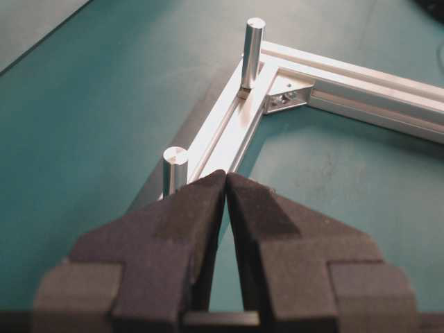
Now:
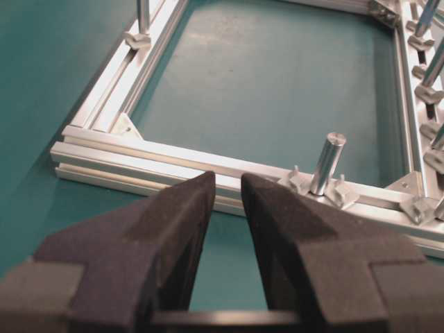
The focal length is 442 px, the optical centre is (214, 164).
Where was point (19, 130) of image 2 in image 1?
out of view
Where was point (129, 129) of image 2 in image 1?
out of view
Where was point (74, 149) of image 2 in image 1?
out of view
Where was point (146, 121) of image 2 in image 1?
out of view
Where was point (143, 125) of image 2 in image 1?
out of view
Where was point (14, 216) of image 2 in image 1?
out of view
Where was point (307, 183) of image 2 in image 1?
out of view
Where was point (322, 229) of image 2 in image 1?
on the gripper
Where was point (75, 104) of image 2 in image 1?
out of view
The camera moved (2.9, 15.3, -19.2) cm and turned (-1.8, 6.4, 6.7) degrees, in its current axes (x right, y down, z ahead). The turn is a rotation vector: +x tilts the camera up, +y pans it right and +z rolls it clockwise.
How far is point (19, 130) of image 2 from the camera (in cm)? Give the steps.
In image 1: out of view, so can't triangulate
Depth ≈ 37.5 cm
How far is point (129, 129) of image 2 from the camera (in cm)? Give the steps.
In image 1: out of view, so can't triangulate
Depth ≈ 35.3 cm
